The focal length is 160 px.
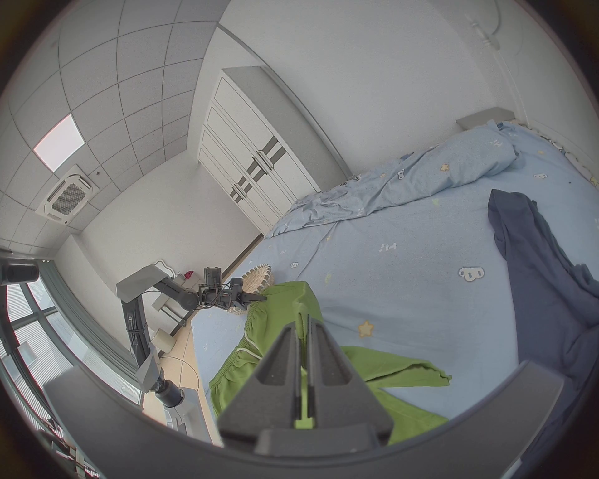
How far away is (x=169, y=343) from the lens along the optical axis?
204.3 centimetres

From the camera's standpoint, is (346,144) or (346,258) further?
(346,144)

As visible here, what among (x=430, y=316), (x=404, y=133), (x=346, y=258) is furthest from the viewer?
(x=404, y=133)

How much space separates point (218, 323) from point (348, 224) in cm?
78.4

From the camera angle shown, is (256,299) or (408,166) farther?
(408,166)

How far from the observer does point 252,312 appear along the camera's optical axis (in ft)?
1.466

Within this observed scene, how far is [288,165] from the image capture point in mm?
1403

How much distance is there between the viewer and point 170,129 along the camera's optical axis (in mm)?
2103

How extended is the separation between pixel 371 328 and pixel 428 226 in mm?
311

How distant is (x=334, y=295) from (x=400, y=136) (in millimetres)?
1475

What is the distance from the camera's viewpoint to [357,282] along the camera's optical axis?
40.1 centimetres

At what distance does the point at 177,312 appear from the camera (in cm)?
257.7

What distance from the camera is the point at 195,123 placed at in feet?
7.504

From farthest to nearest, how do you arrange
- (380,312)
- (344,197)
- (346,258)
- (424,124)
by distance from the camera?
(424,124) → (344,197) → (346,258) → (380,312)

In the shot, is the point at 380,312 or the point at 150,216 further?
the point at 150,216

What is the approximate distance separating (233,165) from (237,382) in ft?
6.826

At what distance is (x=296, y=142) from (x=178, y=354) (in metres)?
3.288

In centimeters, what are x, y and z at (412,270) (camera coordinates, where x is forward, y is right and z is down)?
(31.4, 25.7, 6.9)

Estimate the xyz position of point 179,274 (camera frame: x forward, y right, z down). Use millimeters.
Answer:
(2685, -2313, 680)

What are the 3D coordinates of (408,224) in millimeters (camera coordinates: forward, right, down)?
(427, 330, -45)

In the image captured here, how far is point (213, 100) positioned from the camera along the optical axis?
121.6cm

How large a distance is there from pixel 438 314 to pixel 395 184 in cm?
50.7

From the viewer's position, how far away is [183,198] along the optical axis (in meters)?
2.943
